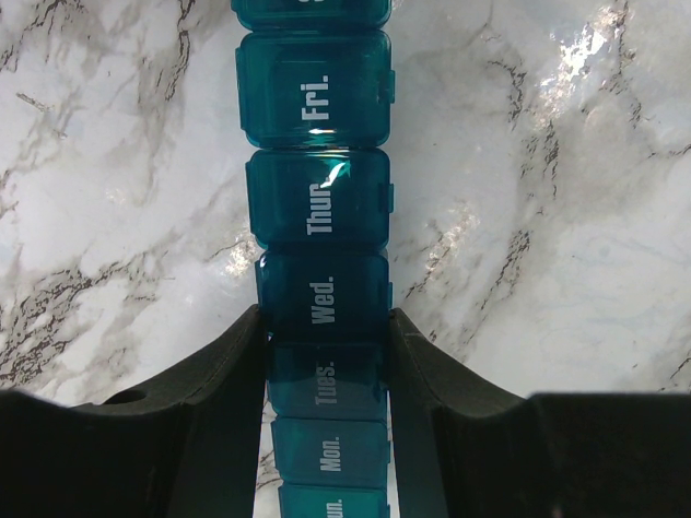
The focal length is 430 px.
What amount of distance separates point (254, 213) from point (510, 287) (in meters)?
0.091

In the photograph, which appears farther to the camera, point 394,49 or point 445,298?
point 445,298

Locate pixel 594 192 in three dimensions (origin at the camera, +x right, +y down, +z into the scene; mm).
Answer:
(81, -22, 139)

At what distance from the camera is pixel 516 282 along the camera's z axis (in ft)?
0.489

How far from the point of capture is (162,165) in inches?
5.56

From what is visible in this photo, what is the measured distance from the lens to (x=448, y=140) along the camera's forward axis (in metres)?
0.135

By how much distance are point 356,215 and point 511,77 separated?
6.5 cm

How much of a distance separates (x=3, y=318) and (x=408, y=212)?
0.157m

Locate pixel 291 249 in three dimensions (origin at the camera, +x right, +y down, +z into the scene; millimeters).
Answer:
(-16, -3, 124)

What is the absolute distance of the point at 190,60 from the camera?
0.131 meters

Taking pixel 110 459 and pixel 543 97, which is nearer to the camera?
pixel 110 459

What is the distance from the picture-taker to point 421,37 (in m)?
0.127

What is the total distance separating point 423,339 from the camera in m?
0.109

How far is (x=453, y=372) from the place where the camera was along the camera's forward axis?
0.088m

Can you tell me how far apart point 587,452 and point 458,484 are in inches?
0.96

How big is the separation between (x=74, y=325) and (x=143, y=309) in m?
0.029

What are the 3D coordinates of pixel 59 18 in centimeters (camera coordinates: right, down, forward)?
(-8.6, -7.3, 12.9)

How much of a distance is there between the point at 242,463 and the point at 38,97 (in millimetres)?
130

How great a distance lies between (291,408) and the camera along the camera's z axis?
14.0 centimetres

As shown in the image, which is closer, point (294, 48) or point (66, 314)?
point (294, 48)

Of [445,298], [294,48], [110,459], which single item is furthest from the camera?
[445,298]

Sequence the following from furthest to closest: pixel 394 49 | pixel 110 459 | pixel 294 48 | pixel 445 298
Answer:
pixel 445 298, pixel 394 49, pixel 294 48, pixel 110 459

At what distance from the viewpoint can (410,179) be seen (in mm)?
140
